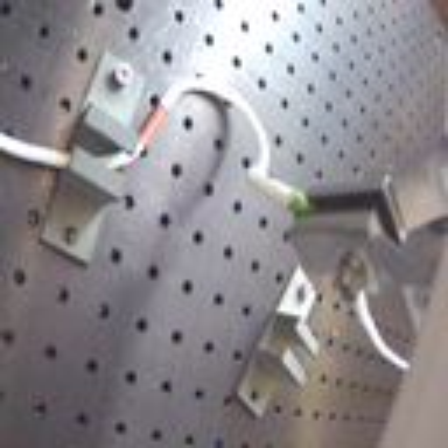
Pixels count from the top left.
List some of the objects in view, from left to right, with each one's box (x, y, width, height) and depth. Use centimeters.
- white cable: [0, 133, 70, 35], 17.5 cm
- grey metal bracket: [42, 52, 102, 210], 18.0 cm
- white cable: [161, 77, 109, 98], 23.2 cm
- grey metal bracket: [238, 266, 80, 150], 25.2 cm

